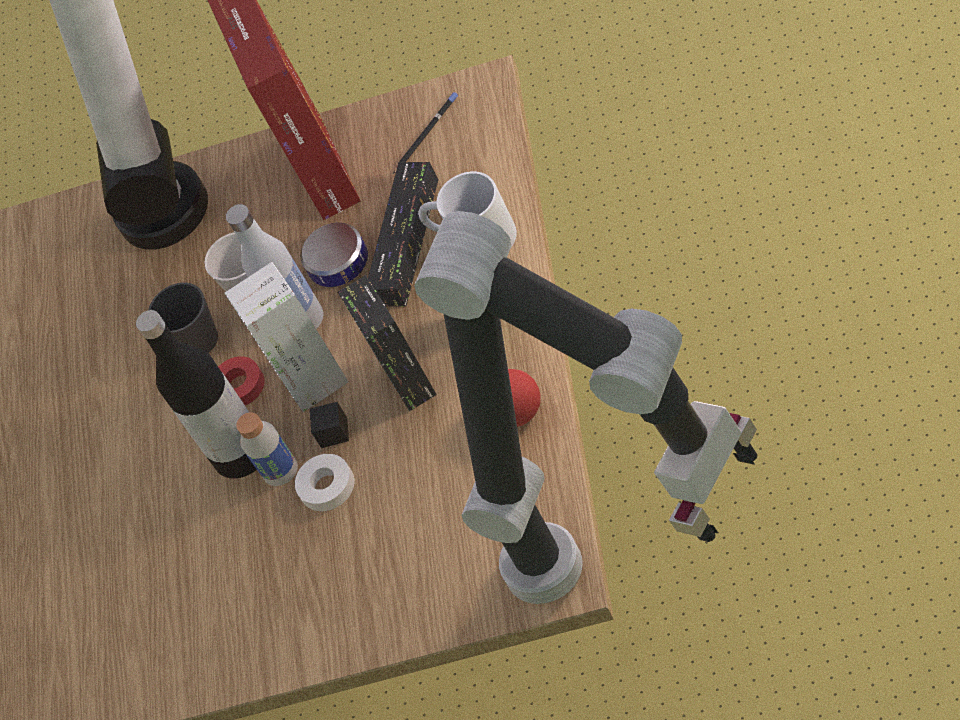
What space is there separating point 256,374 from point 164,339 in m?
0.28

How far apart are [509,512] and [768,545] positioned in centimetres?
97.1

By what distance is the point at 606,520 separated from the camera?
3.99 metres

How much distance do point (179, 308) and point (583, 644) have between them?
811 mm

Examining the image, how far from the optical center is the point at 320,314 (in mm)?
3484

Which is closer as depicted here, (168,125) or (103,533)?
(103,533)

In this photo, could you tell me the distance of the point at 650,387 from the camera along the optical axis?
103.54 inches

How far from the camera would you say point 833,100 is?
14.122ft

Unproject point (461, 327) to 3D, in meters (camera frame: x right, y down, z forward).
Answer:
(-0.018, -0.032, 2.668)

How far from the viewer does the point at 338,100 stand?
4.63 m

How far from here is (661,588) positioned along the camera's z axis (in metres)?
3.90

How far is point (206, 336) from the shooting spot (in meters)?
3.49

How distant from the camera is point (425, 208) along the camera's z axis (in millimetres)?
3442

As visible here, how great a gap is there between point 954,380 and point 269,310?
3.858 ft

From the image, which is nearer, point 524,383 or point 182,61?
point 524,383

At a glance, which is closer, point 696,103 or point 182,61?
point 696,103

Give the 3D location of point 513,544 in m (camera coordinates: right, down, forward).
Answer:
(0.038, 0.211, 3.076)
